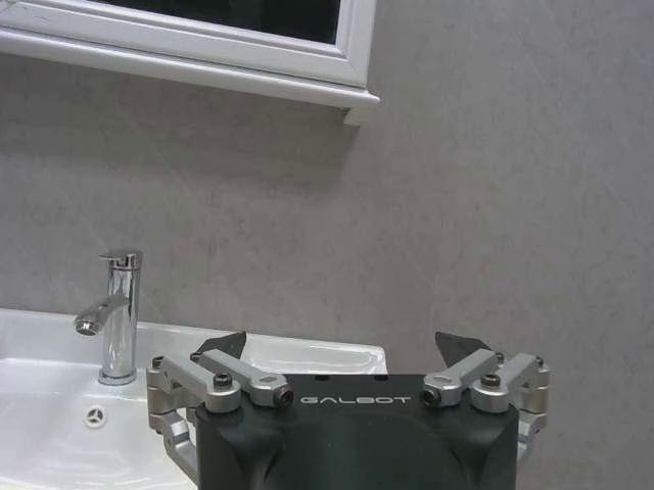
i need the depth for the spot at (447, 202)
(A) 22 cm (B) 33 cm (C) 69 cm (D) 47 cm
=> C
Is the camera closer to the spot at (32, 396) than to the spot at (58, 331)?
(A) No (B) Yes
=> B
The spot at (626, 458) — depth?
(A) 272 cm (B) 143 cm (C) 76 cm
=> C
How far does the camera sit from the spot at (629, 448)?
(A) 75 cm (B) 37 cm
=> A
